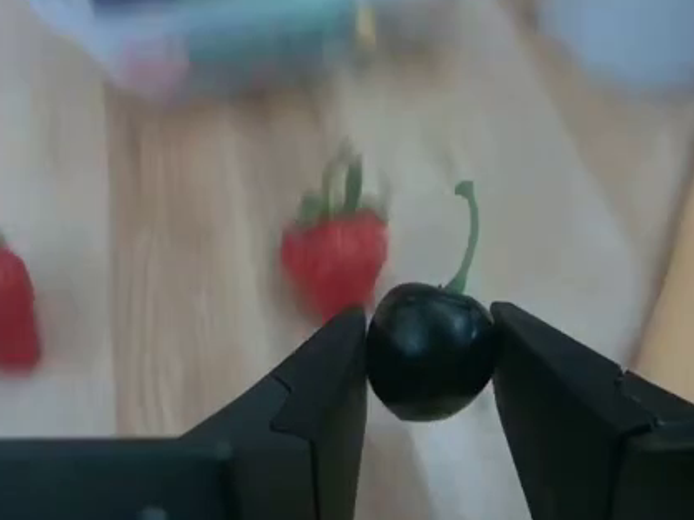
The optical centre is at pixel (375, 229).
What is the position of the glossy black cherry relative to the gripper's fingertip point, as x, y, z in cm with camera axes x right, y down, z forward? (-0.2, 0.3, -1.4)
